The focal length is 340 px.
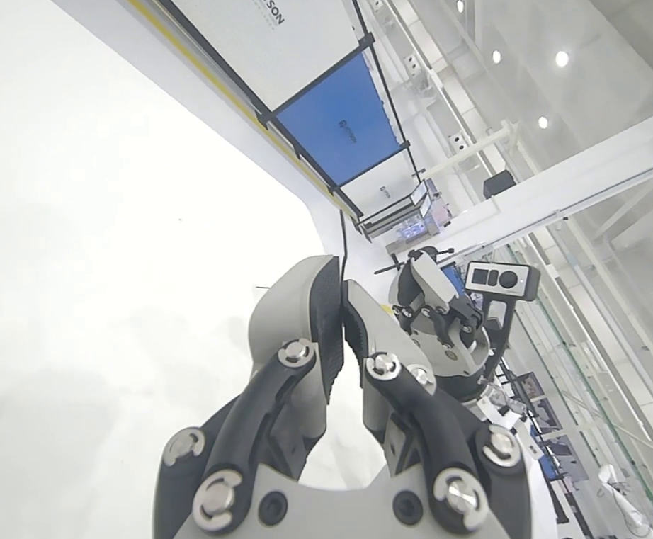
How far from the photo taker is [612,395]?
388.2 centimetres

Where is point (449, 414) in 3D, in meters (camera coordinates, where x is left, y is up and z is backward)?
(-0.029, -0.035, -0.073)

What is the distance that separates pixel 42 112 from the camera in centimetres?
27.0

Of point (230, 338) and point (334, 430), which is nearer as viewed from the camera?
point (230, 338)

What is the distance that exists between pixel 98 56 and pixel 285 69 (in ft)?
7.21

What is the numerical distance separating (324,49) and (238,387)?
2418 mm

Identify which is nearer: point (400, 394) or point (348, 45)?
point (400, 394)

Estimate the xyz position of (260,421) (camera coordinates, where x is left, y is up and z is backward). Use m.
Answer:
(0.015, -0.036, -0.074)

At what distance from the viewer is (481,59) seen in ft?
14.20

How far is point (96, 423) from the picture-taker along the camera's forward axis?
0.653ft

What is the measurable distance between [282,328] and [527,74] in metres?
5.02

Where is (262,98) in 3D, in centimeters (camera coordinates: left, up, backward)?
(46.3, 124.6, -239.0)

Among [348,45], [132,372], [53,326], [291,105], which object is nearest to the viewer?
[53,326]

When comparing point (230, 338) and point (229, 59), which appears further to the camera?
point (229, 59)

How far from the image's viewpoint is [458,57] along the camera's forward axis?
465.0 centimetres

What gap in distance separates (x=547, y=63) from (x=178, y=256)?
15.224ft

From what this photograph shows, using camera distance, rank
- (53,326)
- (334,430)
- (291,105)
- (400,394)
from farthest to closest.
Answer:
(291,105) > (334,430) > (53,326) > (400,394)

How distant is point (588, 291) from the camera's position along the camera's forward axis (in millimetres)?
3895

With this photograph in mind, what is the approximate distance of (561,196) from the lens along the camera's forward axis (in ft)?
8.89

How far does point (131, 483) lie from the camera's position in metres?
0.20

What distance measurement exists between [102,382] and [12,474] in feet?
0.21

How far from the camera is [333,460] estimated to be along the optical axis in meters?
0.40

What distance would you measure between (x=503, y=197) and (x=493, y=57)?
8.026ft
